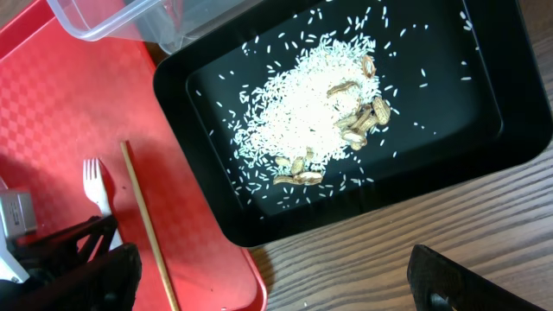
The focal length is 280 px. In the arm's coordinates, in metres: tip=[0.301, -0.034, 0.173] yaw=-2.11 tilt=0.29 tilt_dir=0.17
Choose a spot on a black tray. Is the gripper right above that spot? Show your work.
Black tray: pixel (482, 115)
Spot straight below the gripper: (310, 152)
Offset right in the picture: about 0.142 m
Offset up in the picture: about 0.039 m
Picture right, in the arm's axes = (cos(yaw), sin(yaw)) = (cos(-2.11), sin(-2.11)) = (-0.513, -0.858)
Picture up, in the arm's axes = (-sin(yaw), cos(yaw)) = (0.858, -0.513)
Move = offset right * picture right + offset up * picture up = 0.142 * (-0.513, -0.858) + 0.039 * (0.858, -0.513) = (-0.039, -0.142) m
New position = tip + move = (0.301, -0.034) + (-0.039, -0.142) = (0.262, -0.176) m
Distance to move = sqrt((-0.039)^2 + (-0.142)^2) = 0.147 m
Lined up (within 0.02 m)? 0.147 >= 0.02, so no
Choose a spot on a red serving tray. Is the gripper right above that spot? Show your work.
Red serving tray: pixel (79, 106)
Spot straight below the gripper: (310, 152)
Offset right in the picture: about -0.260 m
Offset up in the picture: about 0.040 m
Picture right, in the arm's axes = (cos(yaw), sin(yaw)) = (cos(-2.11), sin(-2.11)) = (-0.513, -0.858)
Picture up, in the arm's axes = (-sin(yaw), cos(yaw)) = (0.858, -0.513)
Move = offset right * picture right + offset up * picture up = -0.260 * (-0.513, -0.858) + 0.040 * (0.858, -0.513) = (0.168, 0.203) m
New position = tip + move = (0.301, -0.034) + (0.168, 0.203) = (0.469, 0.169) m
Distance to move = sqrt(0.168^2 + 0.203^2) = 0.264 m
Lined up (within 0.02 m)? 0.264 >= 0.02, so no
